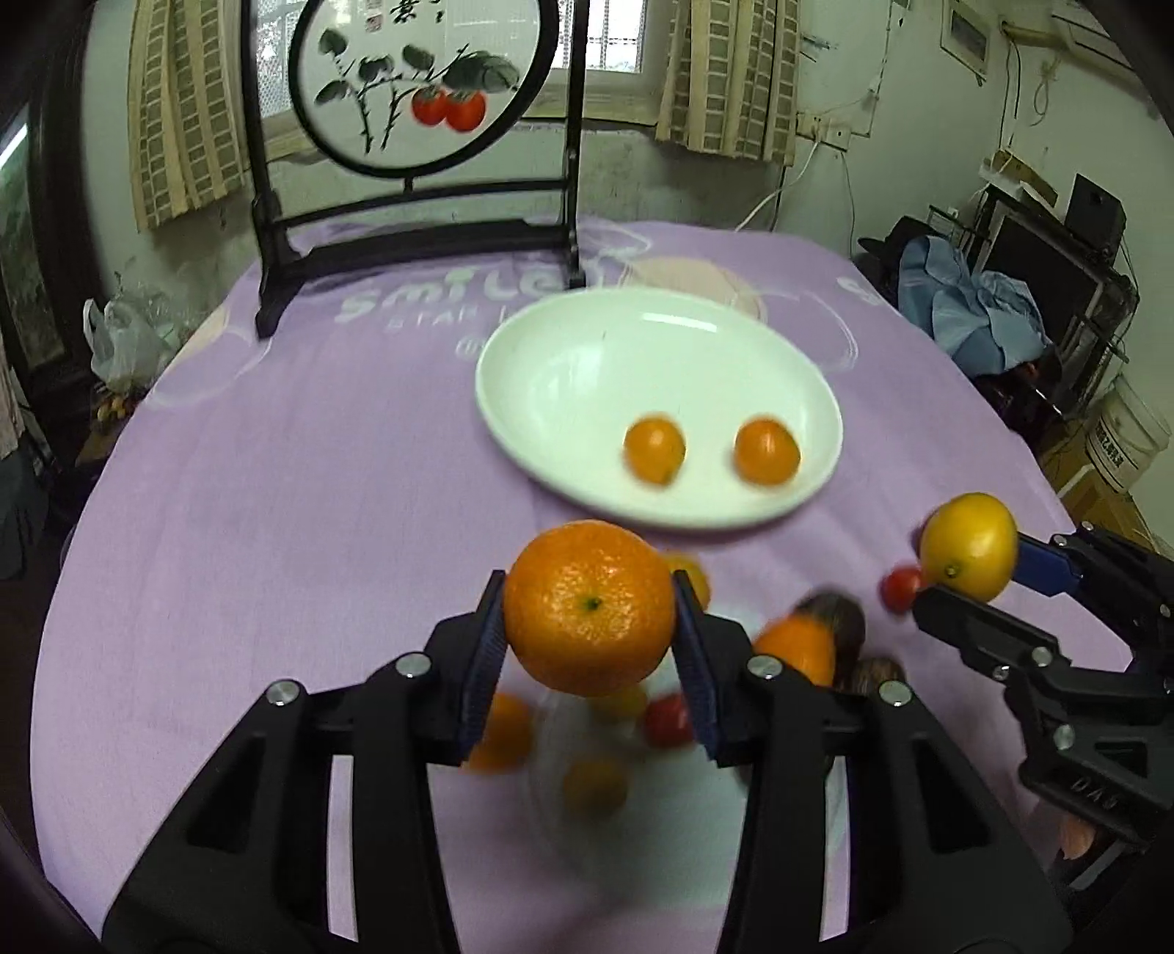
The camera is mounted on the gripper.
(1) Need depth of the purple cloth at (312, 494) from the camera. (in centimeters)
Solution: 24.5 cm
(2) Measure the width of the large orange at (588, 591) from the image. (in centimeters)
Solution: 4.0 cm
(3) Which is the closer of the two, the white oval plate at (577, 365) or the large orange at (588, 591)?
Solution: the large orange
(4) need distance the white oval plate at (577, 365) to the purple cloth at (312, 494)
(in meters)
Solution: 0.215 m
